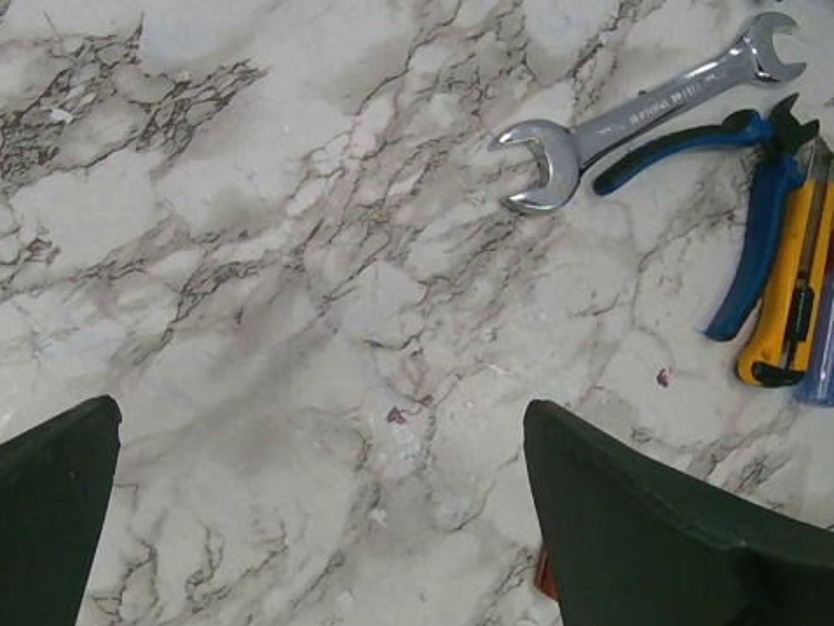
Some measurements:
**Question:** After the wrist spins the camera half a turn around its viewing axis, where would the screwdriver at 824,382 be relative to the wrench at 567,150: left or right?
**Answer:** Left

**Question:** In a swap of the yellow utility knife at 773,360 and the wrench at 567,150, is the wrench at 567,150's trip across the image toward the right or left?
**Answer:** Right

